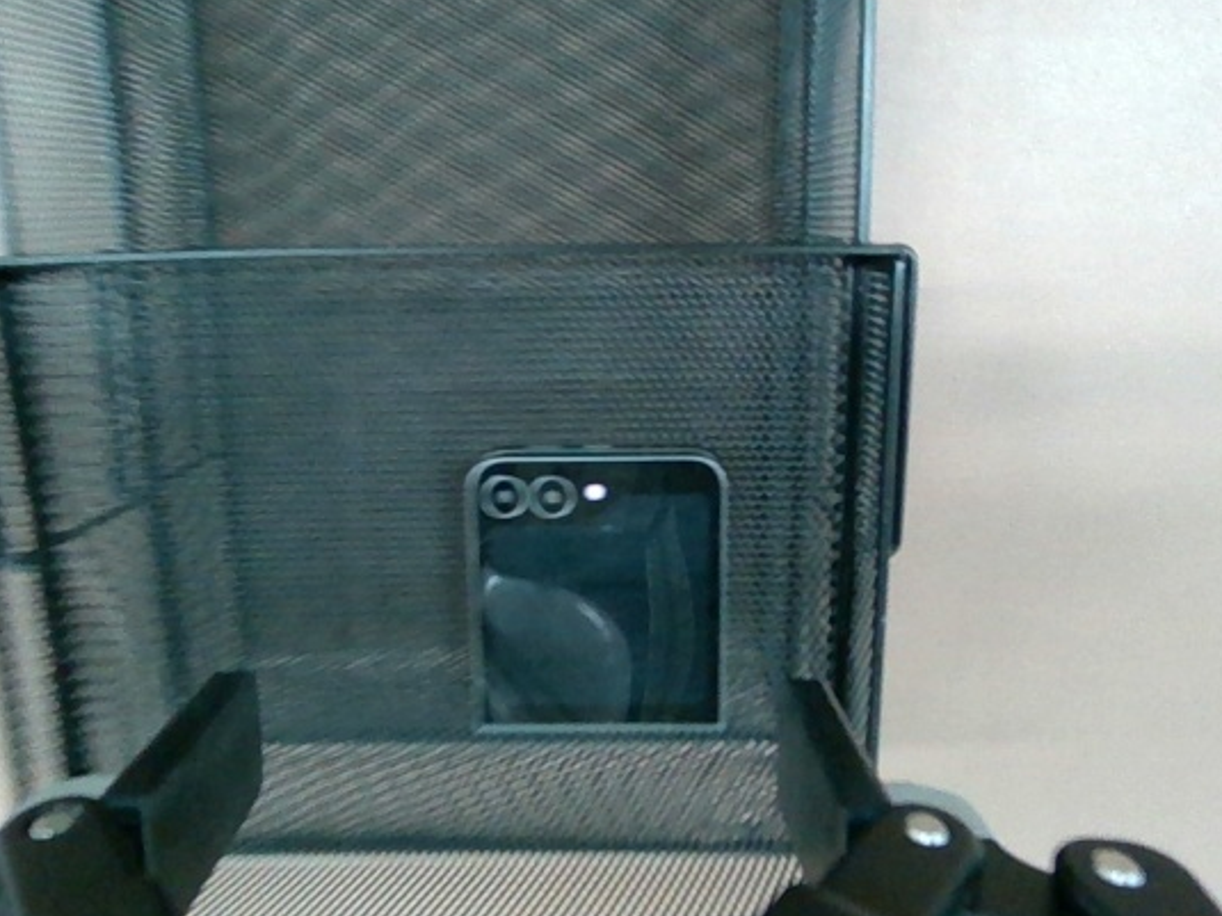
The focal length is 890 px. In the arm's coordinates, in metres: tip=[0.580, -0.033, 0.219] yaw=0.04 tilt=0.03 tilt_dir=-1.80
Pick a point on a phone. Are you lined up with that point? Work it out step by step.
Phone: pixel (597, 547)
Spot straight below the gripper: (547, 543)
Offset right in the image ≈ 0.014 m
Offset up in the image ≈ -0.001 m
Image right, in the arm's axes = (cos(yaw), sin(yaw)) = (cos(0.04), sin(0.04)) = (0.999, 0.040)
Image up, in the arm's axes = (-sin(yaw), cos(yaw)) = (-0.040, 0.999)
Move = offset right · image right + offset up · image up = 0.014 · (0.999, 0.040) + (-0.001) · (-0.040, 0.999) = (0.014, 0.000) m
New position = tip + move = (0.580, -0.033) + (0.014, 0.000) = (0.594, -0.033) m
Distance to move = √(0.014² + 0.000²) = 0.014 m
Lined up (within 0.02 m)? 0.014 < 0.02, so yes
